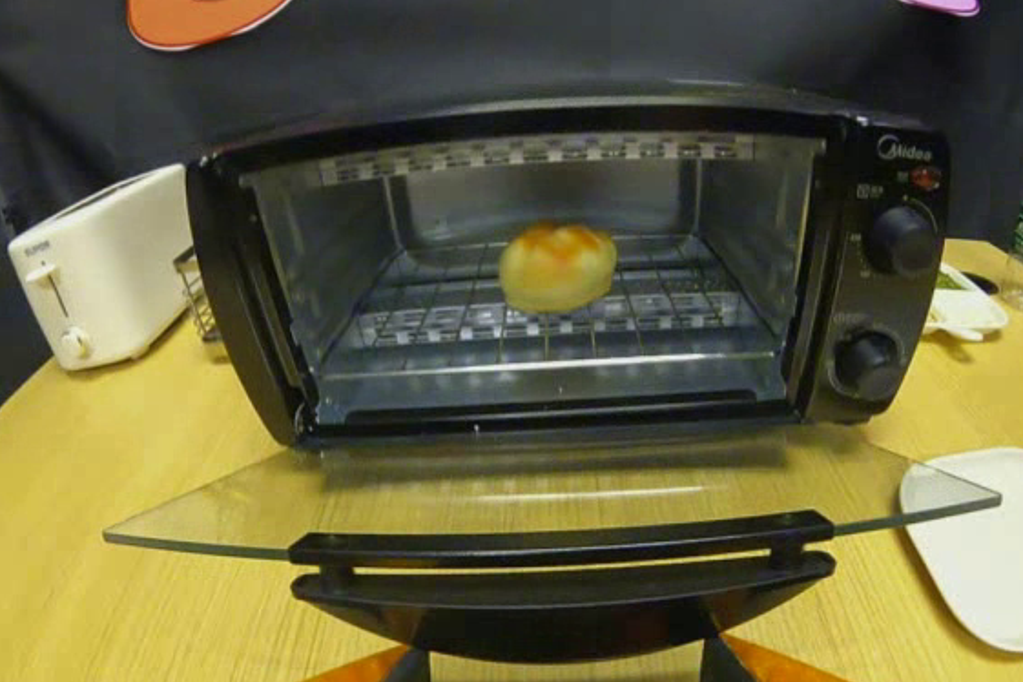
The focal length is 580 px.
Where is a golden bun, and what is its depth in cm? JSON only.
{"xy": [560, 268], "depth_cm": 29.6}
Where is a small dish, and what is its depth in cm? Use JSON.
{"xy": [967, 314], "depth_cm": 36.6}
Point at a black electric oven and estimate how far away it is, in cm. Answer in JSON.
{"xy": [874, 281], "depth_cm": 22.0}
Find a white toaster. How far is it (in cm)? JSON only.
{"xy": [97, 265], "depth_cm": 33.8}
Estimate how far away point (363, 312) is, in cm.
32.9
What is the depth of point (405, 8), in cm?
48.9
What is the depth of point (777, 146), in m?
0.19
